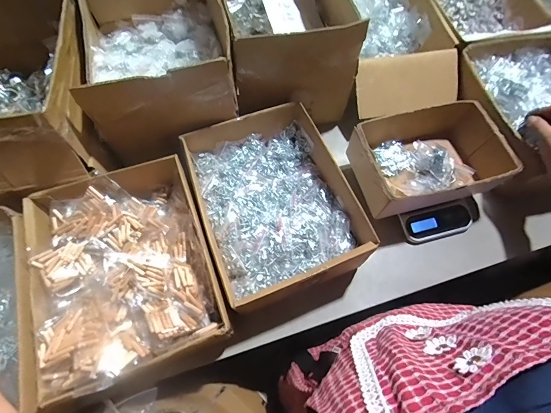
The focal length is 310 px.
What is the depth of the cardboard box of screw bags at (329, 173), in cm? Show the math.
Edges: (252, 113), (309, 287)
Physical size ≈ 33.0 cm
Apparent size = sqrt((309 - 252)^2 + (287 - 113)^2) = 183 px
Depth = focal length * physical size / apparent size = 310 * 33.0 / 183 = 55.9 cm
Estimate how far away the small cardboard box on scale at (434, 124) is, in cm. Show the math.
Edges: (354, 174), (504, 136)
Physical size ≈ 29.4 cm
Apparent size = sqrt((504 - 354)^2 + (174 - 136)^2) = 155 px
Depth = focal length * physical size / apparent size = 310 * 29.4 / 155 = 58.8 cm
